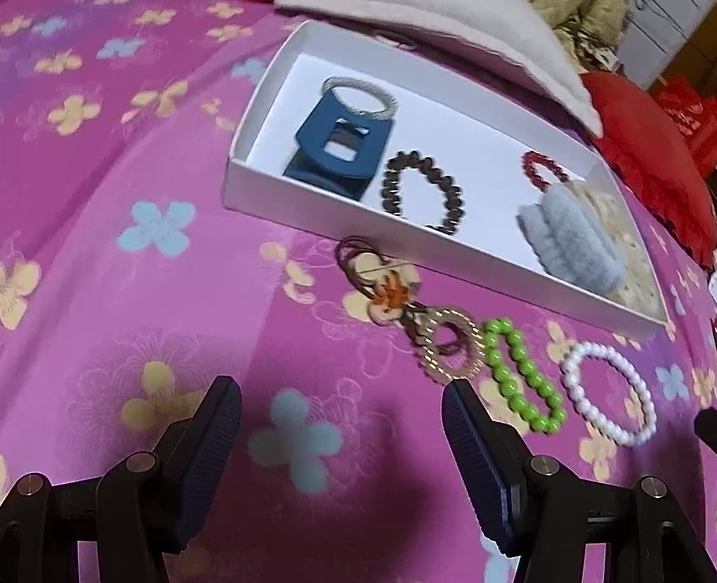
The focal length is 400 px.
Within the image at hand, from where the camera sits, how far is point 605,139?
45.9 cm

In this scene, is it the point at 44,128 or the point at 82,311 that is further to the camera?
the point at 44,128

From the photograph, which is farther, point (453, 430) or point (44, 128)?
point (44, 128)

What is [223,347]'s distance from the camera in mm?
157

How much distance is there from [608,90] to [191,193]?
0.63m

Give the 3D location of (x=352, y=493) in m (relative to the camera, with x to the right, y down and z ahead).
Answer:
(-0.002, 0.080, 0.145)

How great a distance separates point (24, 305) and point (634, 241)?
437mm

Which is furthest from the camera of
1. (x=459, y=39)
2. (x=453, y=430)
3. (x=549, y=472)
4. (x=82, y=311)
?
(x=459, y=39)

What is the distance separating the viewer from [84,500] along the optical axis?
0.06 metres

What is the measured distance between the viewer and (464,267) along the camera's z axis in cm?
21.3

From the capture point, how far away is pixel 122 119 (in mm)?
197

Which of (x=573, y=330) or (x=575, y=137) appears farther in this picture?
(x=575, y=137)

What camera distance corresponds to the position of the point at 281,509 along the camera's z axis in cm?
13.3

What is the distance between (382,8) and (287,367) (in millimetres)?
381

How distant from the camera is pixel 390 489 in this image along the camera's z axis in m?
0.15

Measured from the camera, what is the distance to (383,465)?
15.6 centimetres

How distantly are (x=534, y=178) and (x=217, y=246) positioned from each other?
0.895 feet

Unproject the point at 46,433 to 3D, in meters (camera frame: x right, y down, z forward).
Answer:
(-0.117, 0.054, 0.110)

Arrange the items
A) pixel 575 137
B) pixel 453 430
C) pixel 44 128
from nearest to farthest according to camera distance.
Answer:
pixel 453 430 → pixel 44 128 → pixel 575 137

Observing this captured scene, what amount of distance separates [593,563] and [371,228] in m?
0.23

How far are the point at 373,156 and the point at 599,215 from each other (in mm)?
199

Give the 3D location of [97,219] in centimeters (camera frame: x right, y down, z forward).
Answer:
(-12.5, -3.5, 16.1)

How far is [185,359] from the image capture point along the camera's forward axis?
0.15 metres
